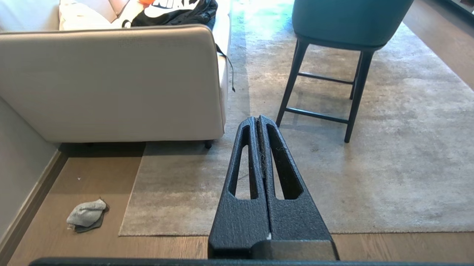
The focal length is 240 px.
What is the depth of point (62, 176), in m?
1.167
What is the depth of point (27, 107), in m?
0.942
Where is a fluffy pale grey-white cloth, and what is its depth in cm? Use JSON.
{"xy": [86, 212], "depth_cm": 95.6}
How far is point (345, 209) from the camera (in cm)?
101.0
